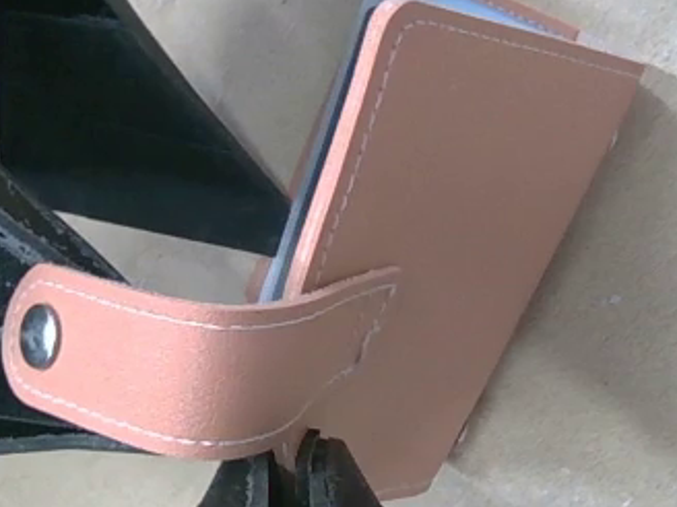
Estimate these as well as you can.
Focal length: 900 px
The snap strap at [199, 357] is how far from the camera? Roughly is fine.
Answer:
Its depth is about 12 cm.
The spot at [164, 258] is how far from the camera? Roughly is fine.
Answer:
Its depth is about 28 cm.
The spot at [56, 297] is how far from the camera? Roughly is fine.
Answer:
Its depth is about 12 cm.
The spot at [314, 378] is how far from the camera? Roughly is fine.
Answer:
Its depth is about 13 cm.
The spot at [52, 77] is how far from the camera? Roughly is fine.
Answer:
Its depth is about 22 cm.
The spot at [275, 312] is how far from the camera? Roughly is fine.
Answer:
Its depth is about 12 cm.
